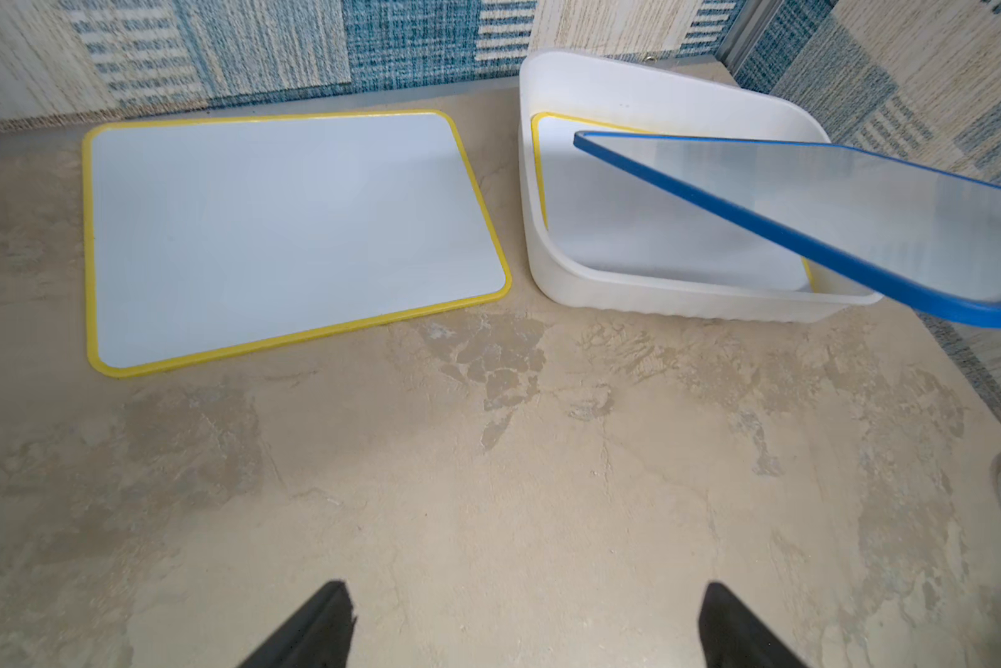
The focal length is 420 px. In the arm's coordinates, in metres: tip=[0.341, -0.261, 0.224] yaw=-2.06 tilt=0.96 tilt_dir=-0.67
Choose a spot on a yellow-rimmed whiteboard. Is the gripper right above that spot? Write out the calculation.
Yellow-rimmed whiteboard: at (270, 231)
Where the gripper would land: (455, 597)
Gap right in the picture ≈ -0.163 m
Gap up in the picture ≈ 0.243 m
Picture right, in the arm's axes = (cos(yaw), sin(yaw)) = (cos(-2.06), sin(-2.06)) = (-0.470, -0.883)
Picture up, in the arm's axes = (-sin(yaw), cos(yaw)) = (0.883, -0.470)
Move = gap right × picture right + gap up × picture up = -0.163 × (-0.470, -0.883) + 0.243 × (0.883, -0.470) = (0.291, 0.030) m
Goal = tip + move = (0.341, -0.261) + (0.291, 0.030) = (0.632, -0.231) m
Distance to move = √(0.291² + 0.030²) = 0.293 m
Lined up (within 0.02 m)? 0.293 ≥ 0.02, so no
